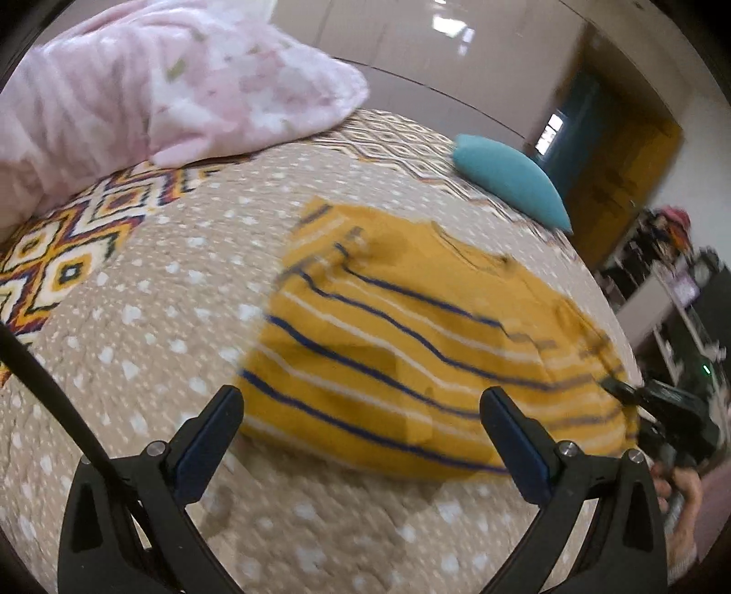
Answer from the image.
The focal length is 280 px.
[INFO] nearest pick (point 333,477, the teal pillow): point 333,477
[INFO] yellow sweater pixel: 411,347
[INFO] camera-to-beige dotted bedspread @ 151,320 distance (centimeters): 16
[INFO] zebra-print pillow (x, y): not visible
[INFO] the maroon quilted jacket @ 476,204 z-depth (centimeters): can't see any maroon quilted jacket
